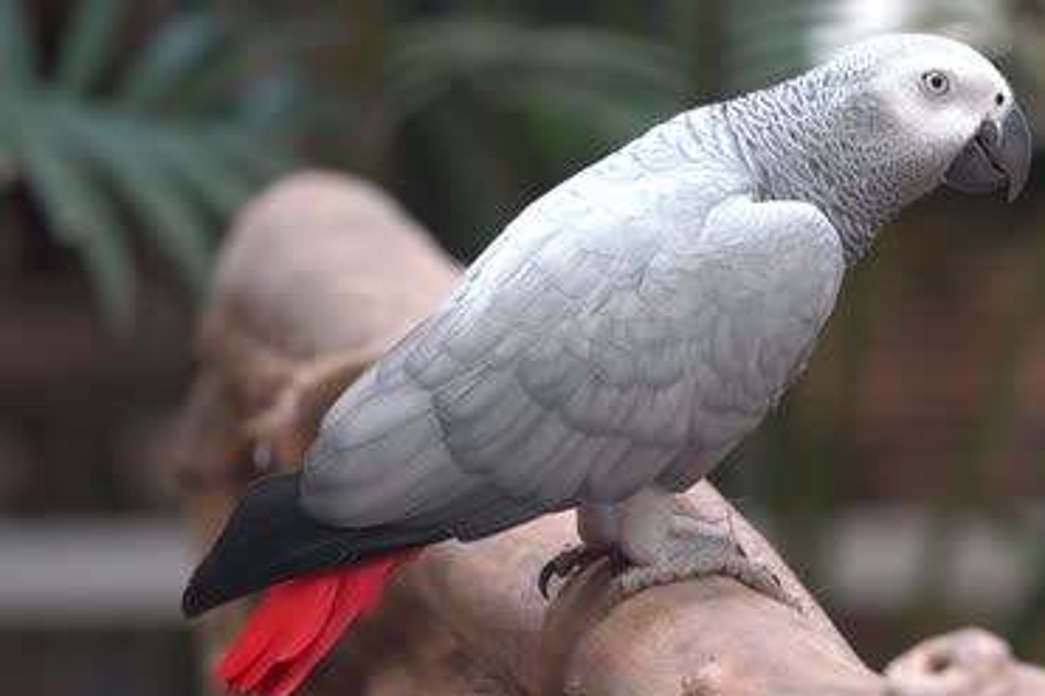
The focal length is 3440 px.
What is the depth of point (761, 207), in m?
1.078
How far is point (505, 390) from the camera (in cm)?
106.7
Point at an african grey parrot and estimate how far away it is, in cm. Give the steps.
Position in the image: (615, 348)
Opposite edges: (226, 660), (987, 69)
Size in pixels = sqrt((987 - 226)**2 + (660 - 69)**2) = 964 px
Real size ~ 30.0 cm
Distance = focal length * real size / size in pixels = 3440 * 30.0 / 964 = 107.1 cm
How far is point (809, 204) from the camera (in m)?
1.096
